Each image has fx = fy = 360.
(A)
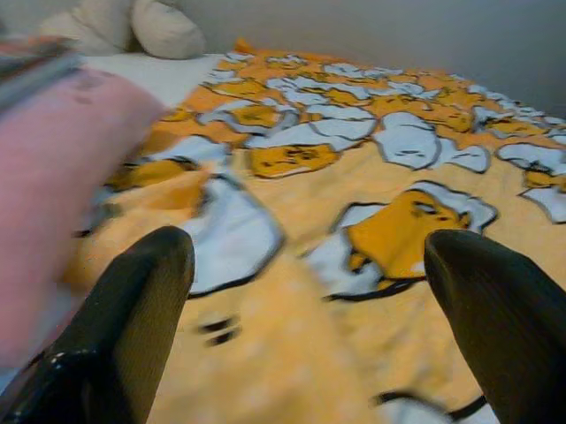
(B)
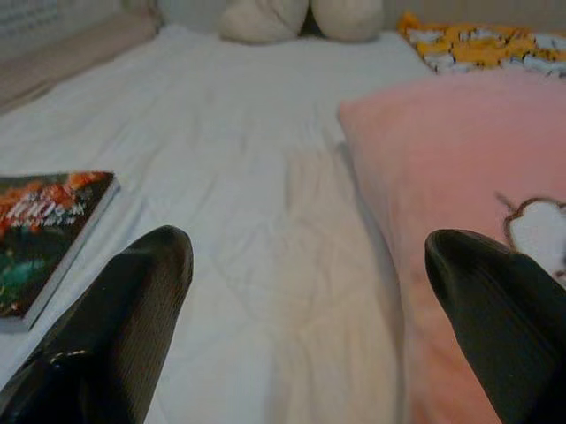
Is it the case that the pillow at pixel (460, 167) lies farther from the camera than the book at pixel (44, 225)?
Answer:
No.
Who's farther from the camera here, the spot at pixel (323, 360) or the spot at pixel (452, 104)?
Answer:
The spot at pixel (452, 104).
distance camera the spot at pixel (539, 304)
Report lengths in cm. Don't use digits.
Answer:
Six centimetres.
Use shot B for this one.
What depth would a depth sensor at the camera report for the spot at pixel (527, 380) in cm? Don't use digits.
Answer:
Six centimetres.
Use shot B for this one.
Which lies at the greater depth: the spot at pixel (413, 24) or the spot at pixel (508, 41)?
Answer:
The spot at pixel (413, 24).
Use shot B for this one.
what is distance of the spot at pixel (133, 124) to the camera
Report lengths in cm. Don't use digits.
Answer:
Sixty centimetres.
